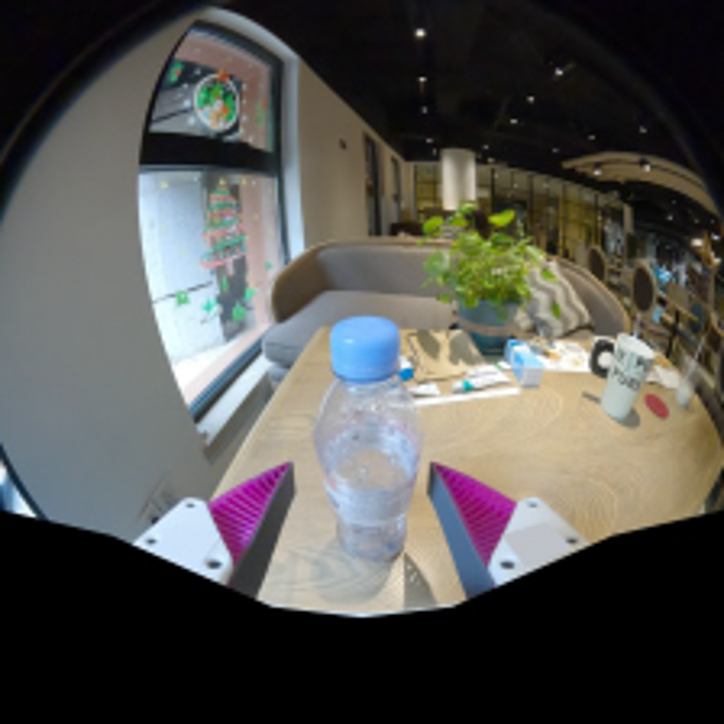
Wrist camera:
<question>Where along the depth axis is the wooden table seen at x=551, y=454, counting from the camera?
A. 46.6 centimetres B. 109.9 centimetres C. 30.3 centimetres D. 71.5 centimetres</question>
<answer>C. 30.3 centimetres</answer>
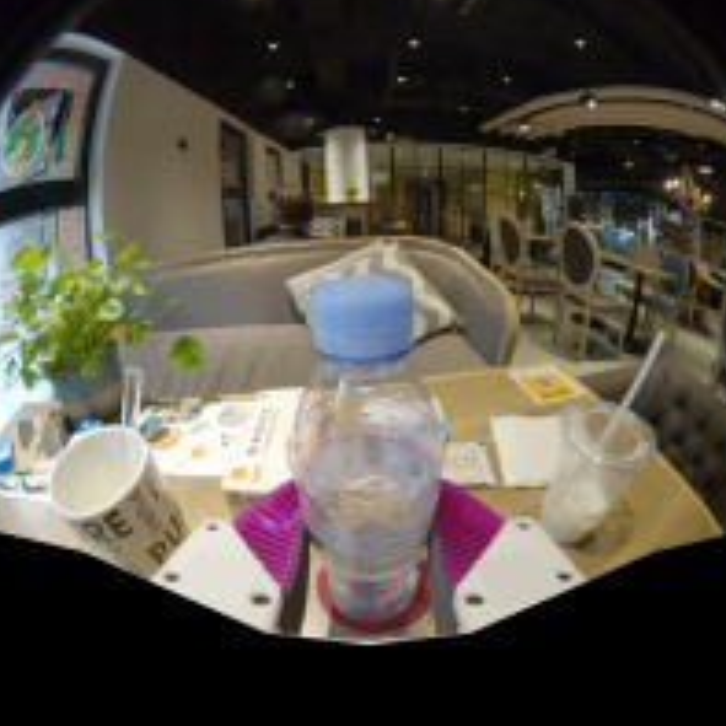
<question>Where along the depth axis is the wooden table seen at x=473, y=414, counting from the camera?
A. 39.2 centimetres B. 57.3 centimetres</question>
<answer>A. 39.2 centimetres</answer>
